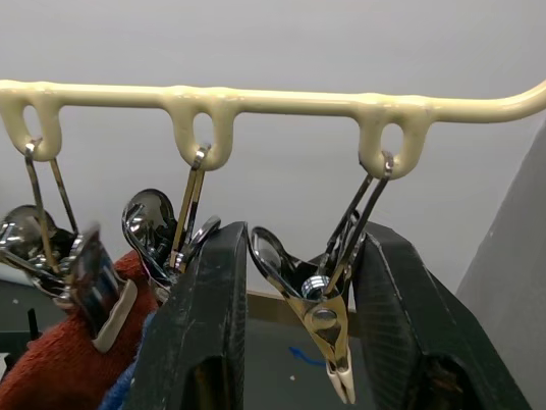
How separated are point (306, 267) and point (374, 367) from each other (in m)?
0.029

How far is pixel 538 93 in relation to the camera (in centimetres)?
7.6

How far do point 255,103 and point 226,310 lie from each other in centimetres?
4.5

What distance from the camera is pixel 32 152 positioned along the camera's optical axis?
10.4 centimetres

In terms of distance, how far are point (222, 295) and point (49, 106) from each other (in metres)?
0.065

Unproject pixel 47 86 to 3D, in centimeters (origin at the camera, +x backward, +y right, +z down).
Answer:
(-9.2, -5.4, -2.8)

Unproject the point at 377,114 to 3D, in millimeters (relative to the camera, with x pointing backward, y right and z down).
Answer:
(-83, 22, -19)

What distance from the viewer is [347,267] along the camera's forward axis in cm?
9.2

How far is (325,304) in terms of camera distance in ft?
0.318

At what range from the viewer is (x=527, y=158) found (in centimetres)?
77.2

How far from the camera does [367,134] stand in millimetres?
85

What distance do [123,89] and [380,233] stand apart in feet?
0.225

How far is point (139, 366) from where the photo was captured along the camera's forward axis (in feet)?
0.200

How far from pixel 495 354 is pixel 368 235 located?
33 mm

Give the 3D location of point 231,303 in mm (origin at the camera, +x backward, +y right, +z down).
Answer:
(-69, -7, 17)

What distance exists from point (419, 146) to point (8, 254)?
4.39 inches

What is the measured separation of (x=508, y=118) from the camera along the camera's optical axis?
8.2 centimetres

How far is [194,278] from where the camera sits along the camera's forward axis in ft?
0.244
